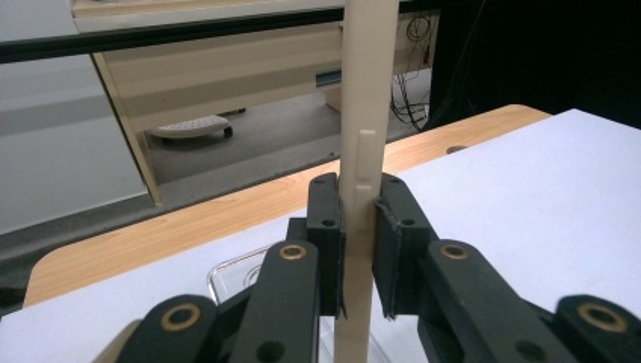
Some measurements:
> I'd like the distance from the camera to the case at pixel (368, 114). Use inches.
Somewhere near 3 in.
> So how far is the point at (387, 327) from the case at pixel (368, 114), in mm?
About 215 mm, straight-line.
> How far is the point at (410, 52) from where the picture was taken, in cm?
It's roughly 163 cm from the lens.
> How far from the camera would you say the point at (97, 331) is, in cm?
Looks like 25 cm.
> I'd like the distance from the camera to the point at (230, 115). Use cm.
It's 206 cm away.
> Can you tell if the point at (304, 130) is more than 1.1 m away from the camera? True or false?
true
